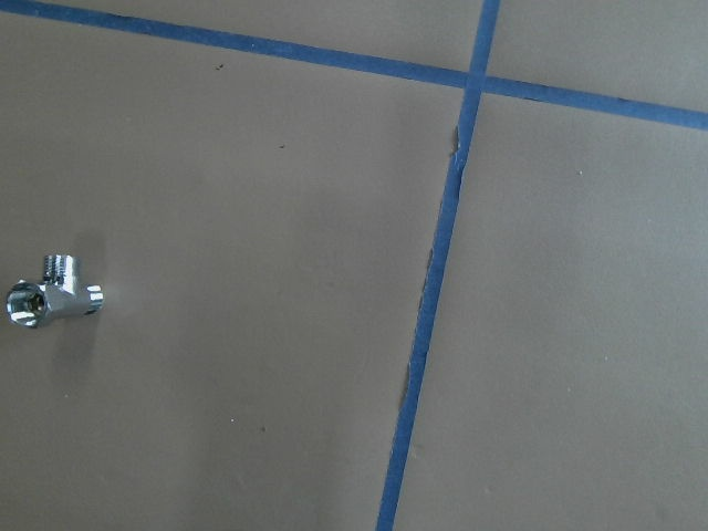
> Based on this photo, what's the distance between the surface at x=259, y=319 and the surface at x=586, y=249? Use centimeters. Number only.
20.8
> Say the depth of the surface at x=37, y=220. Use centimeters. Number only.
33.6
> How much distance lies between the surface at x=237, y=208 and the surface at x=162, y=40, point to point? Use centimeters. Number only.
12.0
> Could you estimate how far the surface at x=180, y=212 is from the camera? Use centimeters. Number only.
33.0
